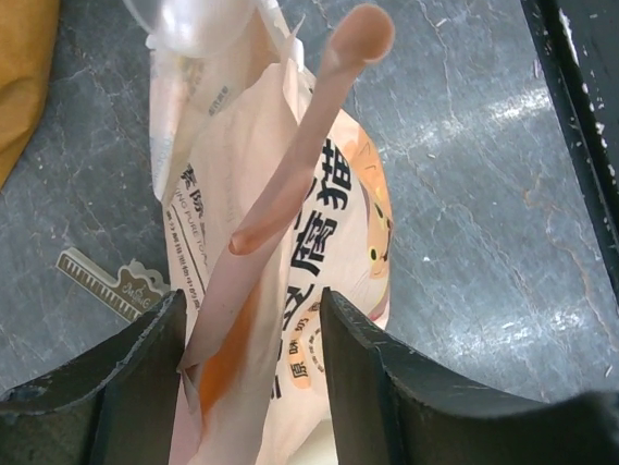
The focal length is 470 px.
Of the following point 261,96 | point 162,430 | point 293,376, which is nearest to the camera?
point 162,430

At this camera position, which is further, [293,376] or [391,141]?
[391,141]

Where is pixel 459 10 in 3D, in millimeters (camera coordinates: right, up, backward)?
(116, 174, -384)

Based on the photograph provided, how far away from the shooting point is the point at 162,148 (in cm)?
21.0

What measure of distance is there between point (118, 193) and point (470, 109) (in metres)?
0.290

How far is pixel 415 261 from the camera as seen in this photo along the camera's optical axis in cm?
37.4

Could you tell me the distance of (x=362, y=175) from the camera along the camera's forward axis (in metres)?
0.297

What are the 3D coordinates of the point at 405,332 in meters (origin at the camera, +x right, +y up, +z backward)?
(0.073, -0.078, -0.371)

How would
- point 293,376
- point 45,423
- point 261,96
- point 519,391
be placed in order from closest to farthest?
point 45,423 → point 261,96 → point 293,376 → point 519,391

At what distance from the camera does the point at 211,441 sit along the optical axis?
0.538ft

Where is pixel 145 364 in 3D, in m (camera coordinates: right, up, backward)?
(-0.033, -0.026, -0.090)

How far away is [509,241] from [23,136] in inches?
15.36

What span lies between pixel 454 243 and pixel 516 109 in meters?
0.113

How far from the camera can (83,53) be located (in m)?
0.385

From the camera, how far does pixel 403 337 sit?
1.218 feet

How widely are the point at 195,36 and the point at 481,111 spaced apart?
0.261 meters

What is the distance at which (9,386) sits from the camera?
37.0cm

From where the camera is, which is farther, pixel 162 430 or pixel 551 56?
pixel 551 56

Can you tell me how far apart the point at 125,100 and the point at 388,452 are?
0.379m

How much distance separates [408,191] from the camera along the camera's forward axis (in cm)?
37.7

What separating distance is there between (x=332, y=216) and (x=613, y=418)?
0.175 m

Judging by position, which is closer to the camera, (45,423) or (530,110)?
(45,423)

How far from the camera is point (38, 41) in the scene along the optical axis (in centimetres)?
30.5
